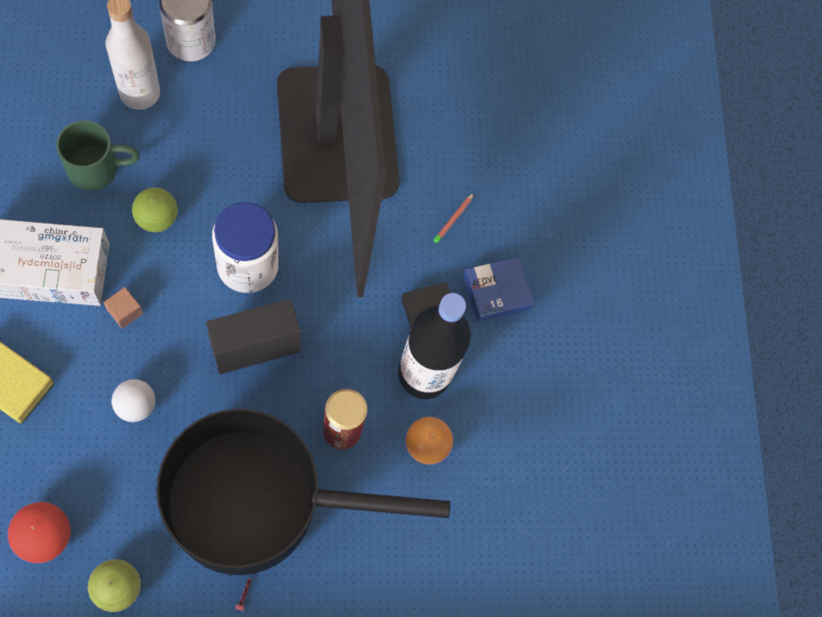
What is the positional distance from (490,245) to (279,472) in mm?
452

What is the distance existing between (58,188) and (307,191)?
1.170 feet

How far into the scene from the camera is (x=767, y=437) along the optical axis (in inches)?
94.14

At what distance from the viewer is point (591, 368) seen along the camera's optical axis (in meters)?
1.70

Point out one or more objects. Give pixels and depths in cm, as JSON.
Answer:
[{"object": "can", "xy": [344, 418], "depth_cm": 150.0}, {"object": "pencil", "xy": [453, 218], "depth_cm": 174.0}]

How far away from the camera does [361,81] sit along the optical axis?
1298mm

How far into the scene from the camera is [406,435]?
5.286ft

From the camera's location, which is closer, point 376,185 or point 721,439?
point 376,185

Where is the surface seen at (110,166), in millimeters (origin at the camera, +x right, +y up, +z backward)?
(-426, 201, -1676)

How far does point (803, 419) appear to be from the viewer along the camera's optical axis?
241.1 cm

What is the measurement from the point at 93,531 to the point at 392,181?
0.65m

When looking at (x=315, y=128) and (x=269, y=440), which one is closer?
(x=269, y=440)

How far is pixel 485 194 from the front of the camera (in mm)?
1765

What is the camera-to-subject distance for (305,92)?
1.78 m

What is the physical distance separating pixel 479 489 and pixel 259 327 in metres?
0.37

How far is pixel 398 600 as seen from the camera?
1.57 metres

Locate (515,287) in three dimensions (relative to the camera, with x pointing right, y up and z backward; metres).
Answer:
(0.150, 0.030, -1.695)

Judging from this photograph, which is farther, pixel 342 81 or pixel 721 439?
pixel 721 439
